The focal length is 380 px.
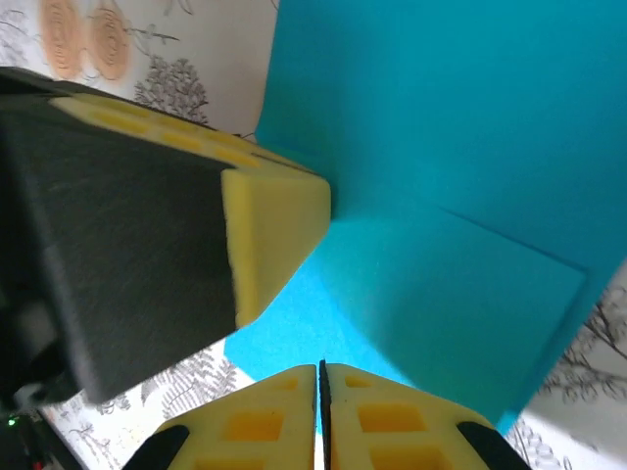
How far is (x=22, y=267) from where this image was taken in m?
0.068

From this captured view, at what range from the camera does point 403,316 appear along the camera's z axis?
10.2cm

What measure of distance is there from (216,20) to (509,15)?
0.274ft

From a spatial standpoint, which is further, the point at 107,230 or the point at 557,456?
the point at 557,456

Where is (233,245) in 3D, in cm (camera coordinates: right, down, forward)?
(-1.6, 0.2, 7.5)

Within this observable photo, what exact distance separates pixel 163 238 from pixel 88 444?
31.4 cm

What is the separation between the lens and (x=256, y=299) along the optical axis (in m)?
0.082

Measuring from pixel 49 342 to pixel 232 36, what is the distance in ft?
0.308

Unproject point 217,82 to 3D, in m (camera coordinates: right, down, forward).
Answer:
(-0.032, -0.049, 0.122)

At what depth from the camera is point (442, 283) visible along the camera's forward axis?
0.307ft

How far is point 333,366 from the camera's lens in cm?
8.7

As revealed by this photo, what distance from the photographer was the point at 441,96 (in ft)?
0.274

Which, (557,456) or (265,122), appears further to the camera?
(265,122)

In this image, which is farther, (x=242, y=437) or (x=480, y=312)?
(x=480, y=312)

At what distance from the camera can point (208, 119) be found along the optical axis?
0.128m

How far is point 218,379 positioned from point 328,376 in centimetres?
9.8

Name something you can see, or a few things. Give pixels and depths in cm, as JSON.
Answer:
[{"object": "sheet", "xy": [451, 196], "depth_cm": 8.7}]

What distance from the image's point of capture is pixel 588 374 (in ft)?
0.261
